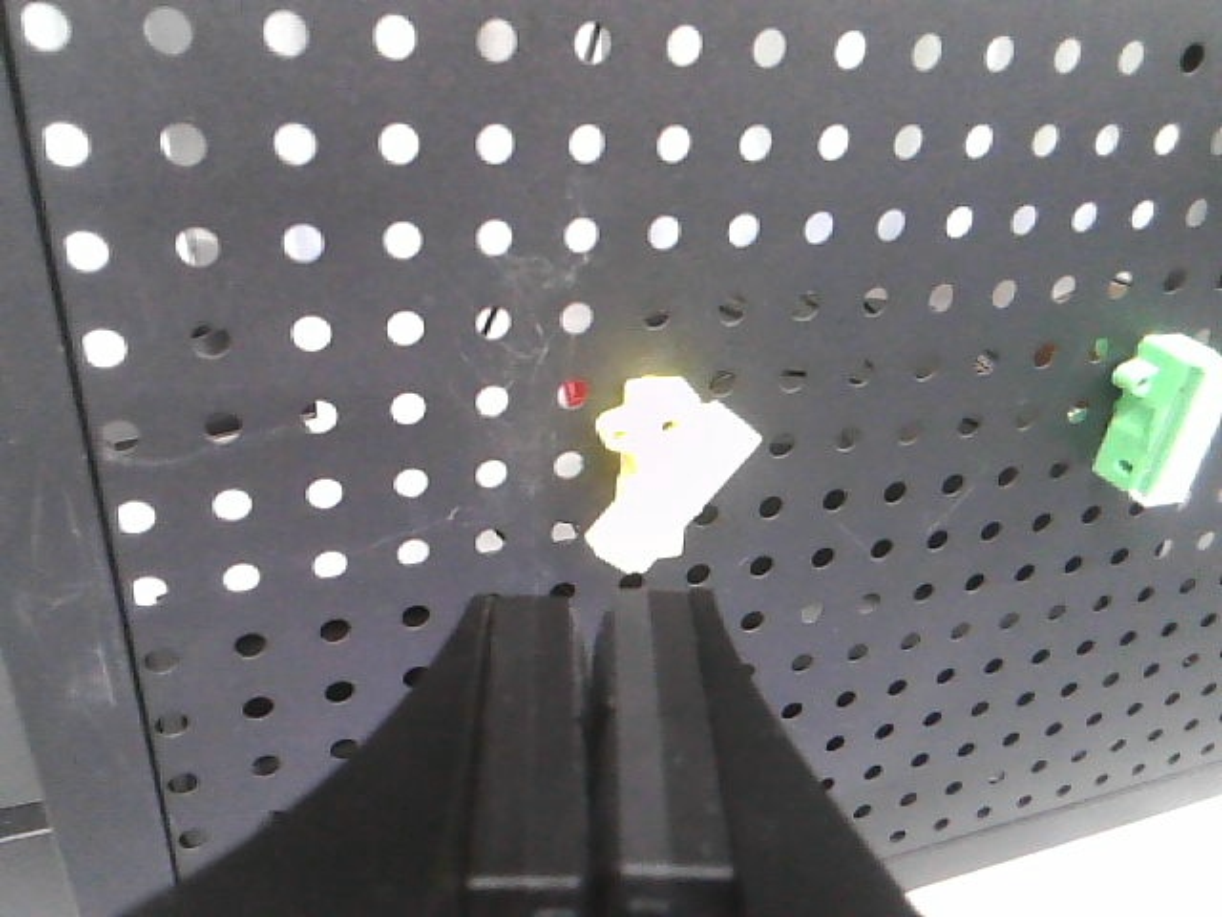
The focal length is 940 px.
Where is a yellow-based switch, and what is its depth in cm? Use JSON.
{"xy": [680, 444], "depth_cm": 18.2}
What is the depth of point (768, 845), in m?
0.071
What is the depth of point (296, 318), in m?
0.163
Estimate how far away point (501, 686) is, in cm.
8.9
